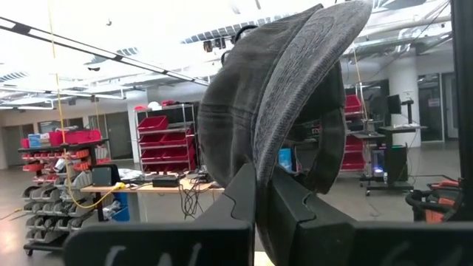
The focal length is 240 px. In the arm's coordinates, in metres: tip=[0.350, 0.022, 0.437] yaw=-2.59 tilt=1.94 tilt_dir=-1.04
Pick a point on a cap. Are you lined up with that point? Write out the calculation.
Cap: at (260, 174)
Spot straight below the gripper: (260, 176)
Offset right in the picture ≈ -0.002 m
Offset up in the picture ≈ -0.018 m
Picture right, in the arm's axes = (cos(yaw), sin(yaw)) = (cos(-2.59), sin(-2.59)) = (-0.852, -0.524)
Picture up, in the arm's axes = (-sin(yaw), cos(yaw)) = (0.524, -0.852)
Move = offset right × picture right + offset up × picture up = -0.002 × (-0.852, -0.524) + (-0.018) × (0.524, -0.852) = (-0.008, 0.016) m
Goal = tip + move = (0.350, 0.022) + (-0.008, 0.016) = (0.342, 0.038) m
Length of the move = √((-0.008)² + 0.016²) = 0.018 m
Lined up (within 0.02 m)? 0.018 < 0.02, so yes
